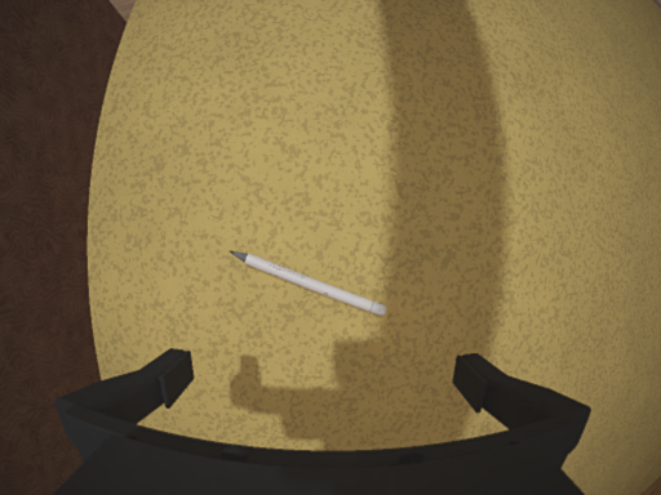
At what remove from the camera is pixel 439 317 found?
198 mm

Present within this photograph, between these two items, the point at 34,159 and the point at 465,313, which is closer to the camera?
the point at 465,313

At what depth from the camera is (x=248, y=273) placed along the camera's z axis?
188 millimetres

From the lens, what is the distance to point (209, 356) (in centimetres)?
18.7

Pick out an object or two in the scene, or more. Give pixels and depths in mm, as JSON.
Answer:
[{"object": "pen", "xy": [310, 282], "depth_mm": 184}]

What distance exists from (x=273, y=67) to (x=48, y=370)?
0.65m

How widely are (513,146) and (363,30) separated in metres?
0.14

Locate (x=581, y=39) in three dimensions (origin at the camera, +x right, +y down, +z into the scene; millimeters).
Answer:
(287, -238, 207)

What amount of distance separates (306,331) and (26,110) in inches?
23.77

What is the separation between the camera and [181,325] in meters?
0.18

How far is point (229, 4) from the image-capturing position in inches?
7.13

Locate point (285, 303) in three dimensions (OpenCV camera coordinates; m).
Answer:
(-0.028, 0.035, 0.190)

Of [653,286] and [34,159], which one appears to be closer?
[653,286]

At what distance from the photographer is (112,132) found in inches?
6.99

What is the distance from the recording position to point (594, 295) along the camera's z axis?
0.21 meters

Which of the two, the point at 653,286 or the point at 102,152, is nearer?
the point at 102,152

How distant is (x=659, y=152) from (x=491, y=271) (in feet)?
1.14

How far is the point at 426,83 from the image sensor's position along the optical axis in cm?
19.4
